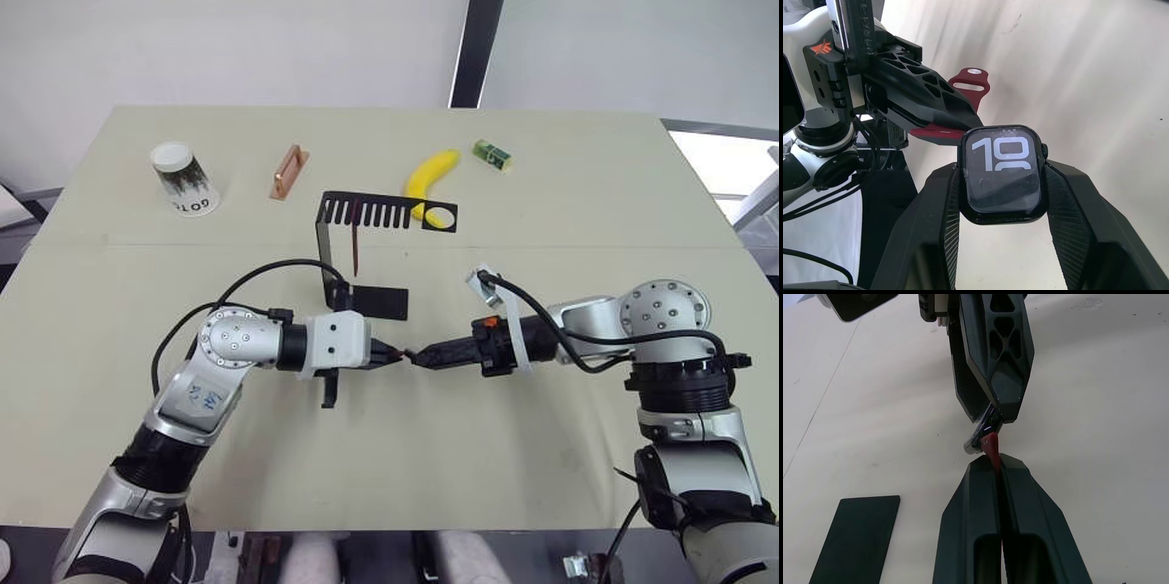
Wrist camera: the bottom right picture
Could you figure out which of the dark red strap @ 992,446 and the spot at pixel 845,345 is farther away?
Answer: the spot at pixel 845,345
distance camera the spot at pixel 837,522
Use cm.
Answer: 18.7 centimetres
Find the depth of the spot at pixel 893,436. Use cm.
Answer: 22.5 centimetres
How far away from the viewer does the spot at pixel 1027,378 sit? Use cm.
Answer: 9.3 centimetres
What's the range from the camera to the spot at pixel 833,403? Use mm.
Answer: 303 millimetres
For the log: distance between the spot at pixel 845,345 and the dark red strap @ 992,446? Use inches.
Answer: 16.3 inches
